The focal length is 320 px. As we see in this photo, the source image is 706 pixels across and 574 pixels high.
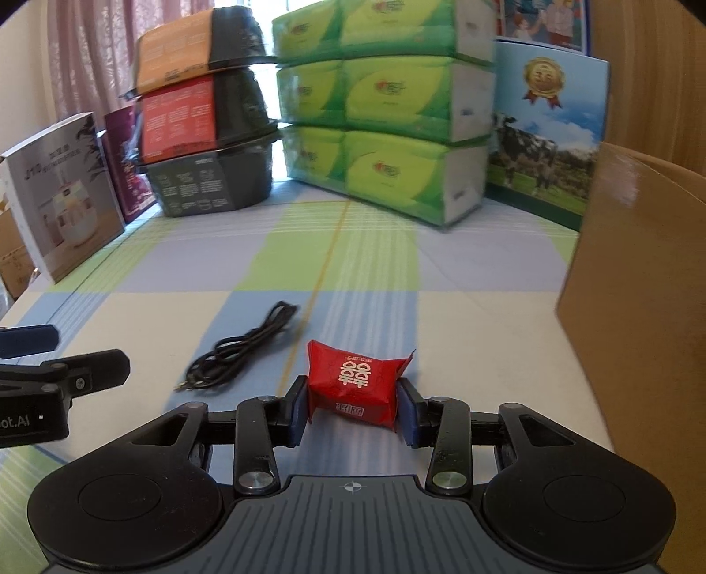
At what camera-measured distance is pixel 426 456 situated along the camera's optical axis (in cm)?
14.4

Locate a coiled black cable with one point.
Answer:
(240, 353)

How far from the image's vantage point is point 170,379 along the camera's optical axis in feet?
0.610

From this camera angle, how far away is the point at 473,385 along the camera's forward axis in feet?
0.568

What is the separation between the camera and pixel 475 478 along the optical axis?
122mm

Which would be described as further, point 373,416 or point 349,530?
point 373,416

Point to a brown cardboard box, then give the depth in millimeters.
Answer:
[636,282], 116 millimeters

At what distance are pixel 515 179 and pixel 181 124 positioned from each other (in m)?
0.387

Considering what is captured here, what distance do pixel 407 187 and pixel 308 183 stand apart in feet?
0.549

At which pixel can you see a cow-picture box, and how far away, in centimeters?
[547, 132], 27.0 centimeters

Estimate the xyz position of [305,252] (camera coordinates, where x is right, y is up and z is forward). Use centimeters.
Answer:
(-4.2, 4.8, 29.1)

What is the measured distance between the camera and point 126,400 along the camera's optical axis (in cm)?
17.2

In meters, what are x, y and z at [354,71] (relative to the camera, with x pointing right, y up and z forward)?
(0.003, 0.235, 0.272)

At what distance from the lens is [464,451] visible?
6.8 cm

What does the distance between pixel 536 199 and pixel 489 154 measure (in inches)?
3.02

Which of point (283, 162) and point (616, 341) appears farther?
point (283, 162)

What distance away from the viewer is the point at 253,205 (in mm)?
388

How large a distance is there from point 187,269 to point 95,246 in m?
0.194

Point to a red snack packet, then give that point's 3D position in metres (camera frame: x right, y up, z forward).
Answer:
[358, 383], at (0.003, -0.031, 0.132)

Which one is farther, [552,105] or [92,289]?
[92,289]

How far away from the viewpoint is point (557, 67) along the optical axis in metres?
0.220
